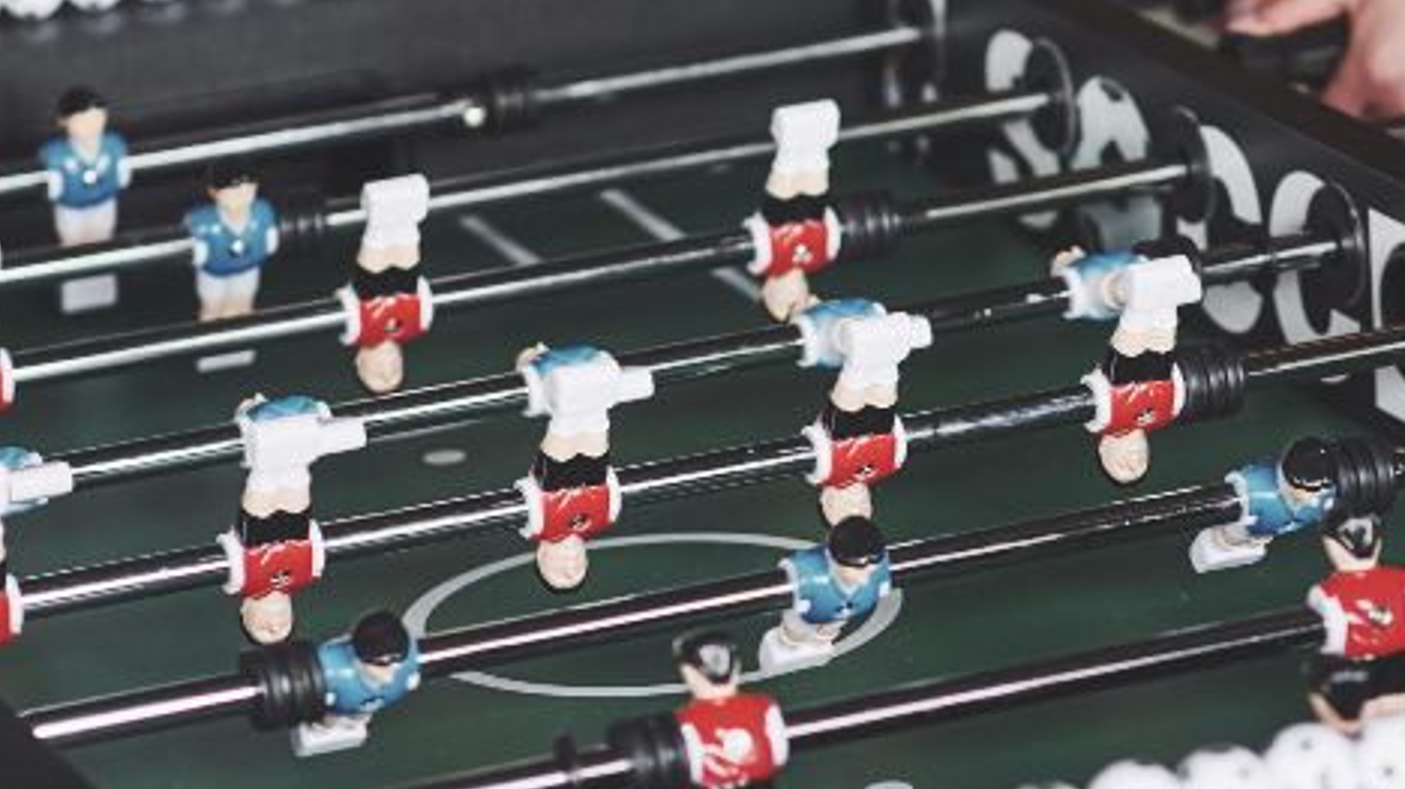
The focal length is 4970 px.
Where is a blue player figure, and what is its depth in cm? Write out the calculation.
Position in the image: (85, 187)
Endpoints: (82, 85), (88, 307)
Apparent size = √((88 - 82)² + (307 - 85)²) = 222 px
True size ≈ 11.5 cm
Distance from the camera = focal length × true size / apparent size = 4970 × 11.5 / 222 = 257.5 cm
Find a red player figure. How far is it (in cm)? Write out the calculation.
Position in the image: (571, 454)
Endpoints: (559, 589), (583, 349)
Apparent size = √((583 - 559)² + (589 - 349)²) = 241 px
True size ≈ 10.2 cm
Distance from the camera = focal length × true size / apparent size = 4970 × 10.2 / 241 = 210.3 cm
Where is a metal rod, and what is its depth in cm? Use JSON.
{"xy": [977, 697], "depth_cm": 186.8}
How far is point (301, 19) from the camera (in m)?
2.752
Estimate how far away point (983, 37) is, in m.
2.730
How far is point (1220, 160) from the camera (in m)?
2.470
